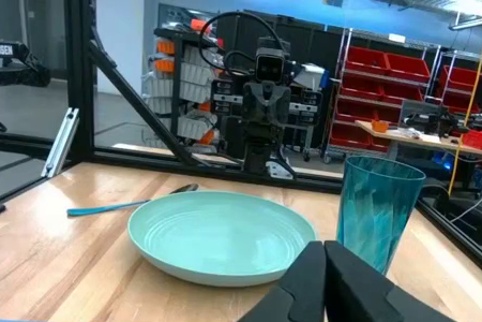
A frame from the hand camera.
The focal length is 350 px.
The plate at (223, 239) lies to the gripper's left.
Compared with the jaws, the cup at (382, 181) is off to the right.
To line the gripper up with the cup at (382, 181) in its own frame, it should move 0.083m to the right and 0.054m down.
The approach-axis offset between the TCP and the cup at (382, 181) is 0.230m.
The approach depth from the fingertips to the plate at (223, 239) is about 0.336m.
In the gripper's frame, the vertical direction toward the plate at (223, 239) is down.
